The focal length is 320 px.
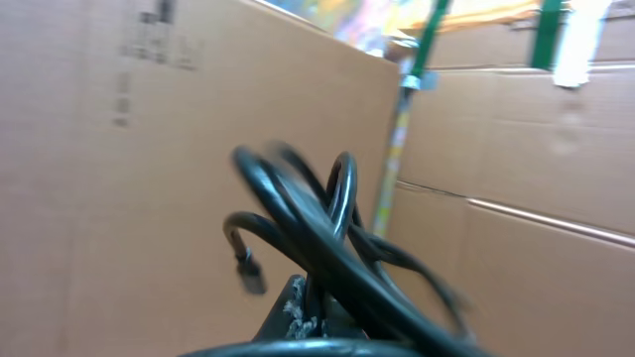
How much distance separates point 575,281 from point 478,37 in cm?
56.3

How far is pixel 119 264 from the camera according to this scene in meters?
0.50

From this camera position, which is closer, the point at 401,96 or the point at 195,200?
the point at 195,200

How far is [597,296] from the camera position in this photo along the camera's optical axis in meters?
0.59

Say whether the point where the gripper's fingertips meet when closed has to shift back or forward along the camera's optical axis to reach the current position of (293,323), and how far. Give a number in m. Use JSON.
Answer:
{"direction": "back", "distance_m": 0.030}

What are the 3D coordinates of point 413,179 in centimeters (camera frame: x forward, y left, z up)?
(87.3, -25.7, -0.3)

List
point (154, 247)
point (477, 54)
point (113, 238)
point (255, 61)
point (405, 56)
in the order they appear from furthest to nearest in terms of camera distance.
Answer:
point (405, 56)
point (477, 54)
point (255, 61)
point (154, 247)
point (113, 238)

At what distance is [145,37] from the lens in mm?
455

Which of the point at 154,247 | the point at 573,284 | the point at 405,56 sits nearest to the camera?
the point at 154,247

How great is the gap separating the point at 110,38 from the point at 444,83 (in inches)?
28.23

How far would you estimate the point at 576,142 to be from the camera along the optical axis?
616 millimetres

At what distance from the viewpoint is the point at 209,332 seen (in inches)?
24.79

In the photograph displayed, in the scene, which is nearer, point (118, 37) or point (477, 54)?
point (118, 37)

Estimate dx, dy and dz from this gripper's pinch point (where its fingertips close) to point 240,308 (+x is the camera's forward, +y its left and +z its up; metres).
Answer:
(0.570, 0.160, -0.236)

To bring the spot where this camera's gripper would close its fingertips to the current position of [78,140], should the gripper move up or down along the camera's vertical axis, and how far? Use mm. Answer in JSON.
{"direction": "up", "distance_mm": 86}

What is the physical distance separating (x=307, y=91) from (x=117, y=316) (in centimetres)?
51.5

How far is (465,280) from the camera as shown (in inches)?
29.96

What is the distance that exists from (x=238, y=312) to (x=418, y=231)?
49.1 cm

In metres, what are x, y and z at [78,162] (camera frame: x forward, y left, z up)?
(0.437, 0.328, 0.023)

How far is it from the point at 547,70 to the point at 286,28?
21.08 inches

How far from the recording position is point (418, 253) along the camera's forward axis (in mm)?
855

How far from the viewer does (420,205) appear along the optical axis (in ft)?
2.81

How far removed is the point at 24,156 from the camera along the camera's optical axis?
1.314ft

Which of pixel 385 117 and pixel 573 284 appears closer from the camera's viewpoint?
pixel 573 284

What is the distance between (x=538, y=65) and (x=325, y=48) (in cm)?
44.5

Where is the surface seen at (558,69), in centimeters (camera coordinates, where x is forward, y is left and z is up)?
(64.2, -48.3, 22.0)

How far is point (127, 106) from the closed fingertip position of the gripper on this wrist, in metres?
0.47
